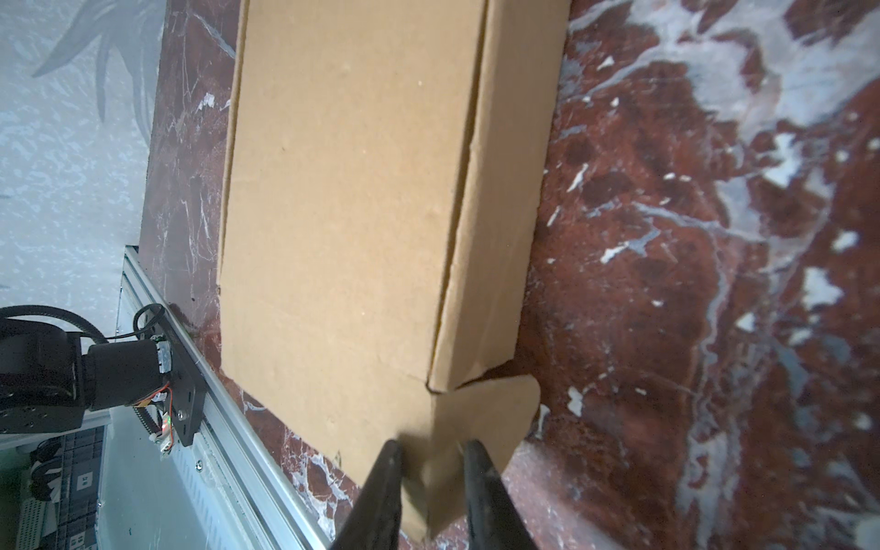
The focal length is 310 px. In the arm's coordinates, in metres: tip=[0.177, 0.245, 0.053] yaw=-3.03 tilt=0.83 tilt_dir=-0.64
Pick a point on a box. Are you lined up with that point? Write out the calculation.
Box: pixel (343, 200)
Going straight down, the gripper lands at: (425, 454)
Gap right in the picture ≈ -0.030 m
Gap up in the picture ≈ 0.077 m
Picture right, in the arm's axes = (cos(yaw), sin(yaw)) = (cos(-3.03), sin(-3.03)) = (-0.994, -0.111)
Picture up, in the arm's axes = (-sin(yaw), cos(yaw)) = (0.111, -0.994)
Move = gap right × picture right + gap up × picture up = -0.030 × (-0.994, -0.111) + 0.077 × (0.111, -0.994) = (0.038, -0.073) m
Goal = tip + move = (0.177, 0.245) + (0.038, -0.073) = (0.215, 0.172) m
Distance to move = √(0.038² + (-0.073)²) = 0.082 m
Lined up (within 0.02 m)? 0.082 ≥ 0.02, so no
